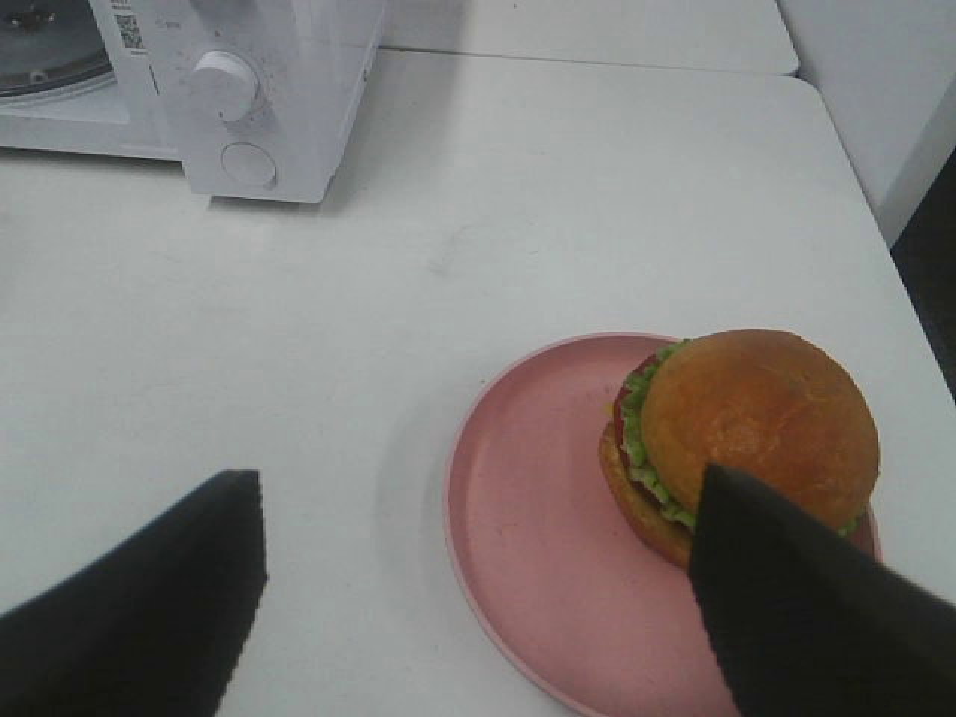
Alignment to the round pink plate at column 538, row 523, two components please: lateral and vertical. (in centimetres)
3.5 cm right, 15.5 cm down
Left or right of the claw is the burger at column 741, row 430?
Right
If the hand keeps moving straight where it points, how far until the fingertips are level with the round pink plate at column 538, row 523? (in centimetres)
21.7 cm
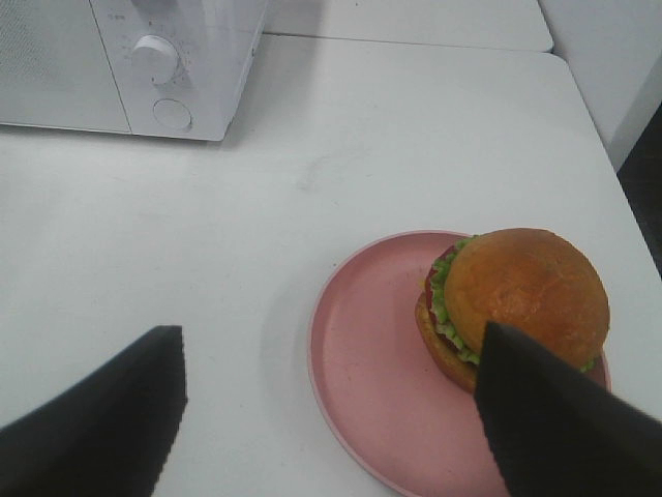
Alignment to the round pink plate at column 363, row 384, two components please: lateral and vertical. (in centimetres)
2.7 cm right, 16.3 cm down
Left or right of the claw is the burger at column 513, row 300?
Right
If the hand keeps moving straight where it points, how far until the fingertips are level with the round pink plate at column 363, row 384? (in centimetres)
20.2 cm
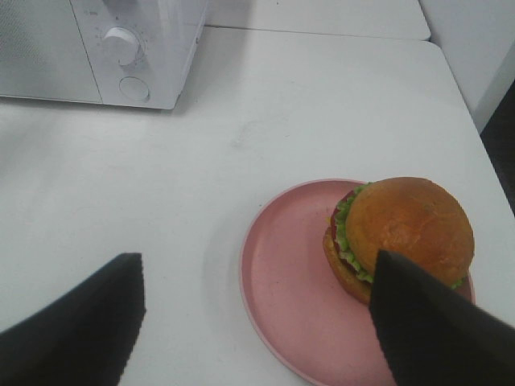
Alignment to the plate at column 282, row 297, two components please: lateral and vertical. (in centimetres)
2.7 cm right, 16.2 cm down
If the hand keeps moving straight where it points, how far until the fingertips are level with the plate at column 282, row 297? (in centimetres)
20.3 cm
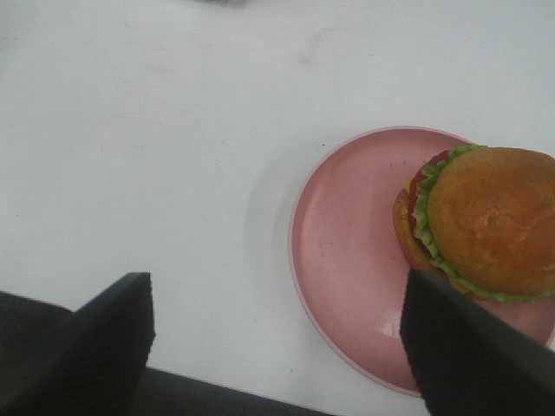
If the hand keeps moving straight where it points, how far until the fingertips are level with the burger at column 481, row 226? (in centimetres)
13.1 cm
